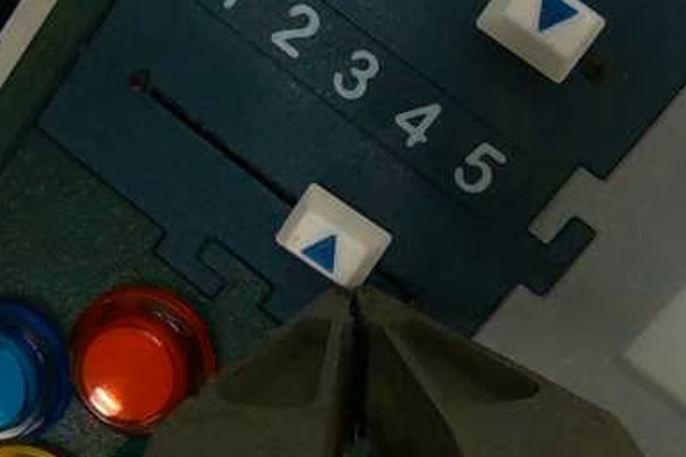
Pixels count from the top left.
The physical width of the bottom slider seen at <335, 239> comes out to 1.4 cm.
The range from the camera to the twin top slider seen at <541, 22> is 12.7 cm.
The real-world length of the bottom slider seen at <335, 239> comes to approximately 1.9 cm.
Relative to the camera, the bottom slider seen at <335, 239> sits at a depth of 14.3 cm.
